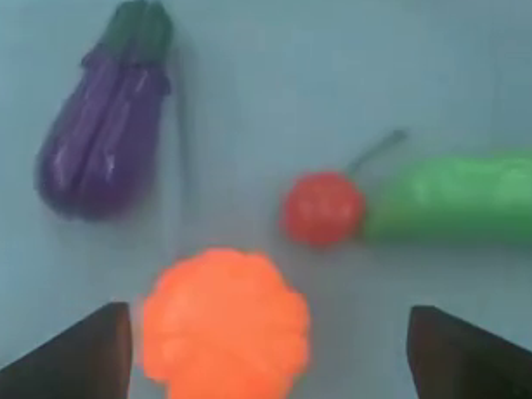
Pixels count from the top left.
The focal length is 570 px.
Before I do anything, I need to know how wide the cherry @ <323, 207> is. Answer in cm. Return JSON.
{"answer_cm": 2.5}
Would the eggplant @ <103, 110> make it through a 1.3 cm-wide passage? Return JSON.
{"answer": false}
How much length does the eggplant @ <103, 110> have, in cm? Return JSON.
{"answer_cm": 7.0}
Q: distance between the cucumber @ <512, 202> and the eggplant @ <103, 110>, in cm? Return JSON.
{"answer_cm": 12.3}
Calculate the distance from the cherry @ <323, 207> to the orange fruit @ <226, 332>. Answer in cm. Return JSON.
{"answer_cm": 4.9}
